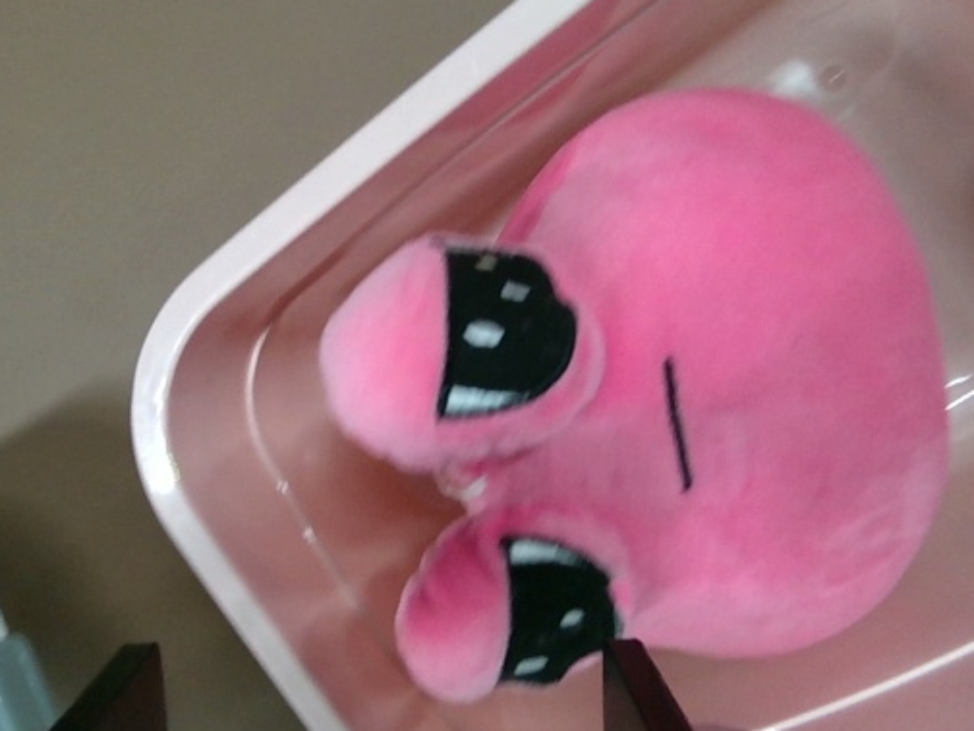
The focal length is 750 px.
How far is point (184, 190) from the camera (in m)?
0.360
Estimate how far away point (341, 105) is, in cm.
33.8
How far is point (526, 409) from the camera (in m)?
0.167
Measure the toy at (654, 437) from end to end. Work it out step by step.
Real size ≈ 15.7 cm
Endpoints: (571, 142), (716, 654)
Size in the image = √((716 - 571)² + (654 - 142)²) = 532 px
